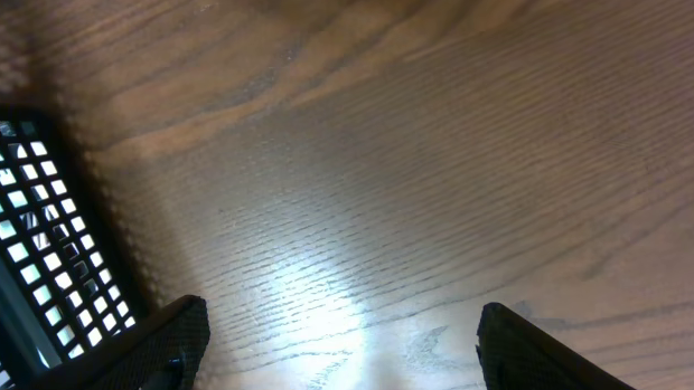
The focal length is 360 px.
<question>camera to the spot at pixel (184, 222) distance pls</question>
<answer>About 245 mm.</answer>
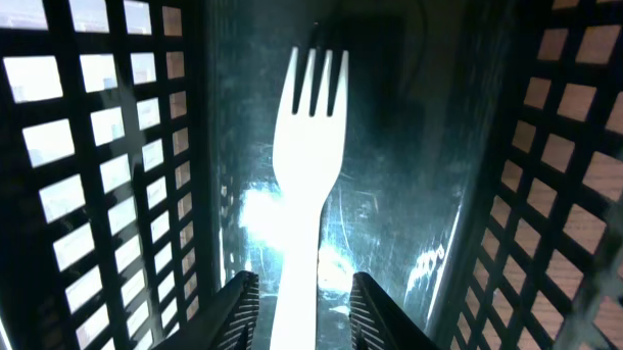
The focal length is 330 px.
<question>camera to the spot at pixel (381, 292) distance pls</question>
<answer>About 81 mm.</answer>
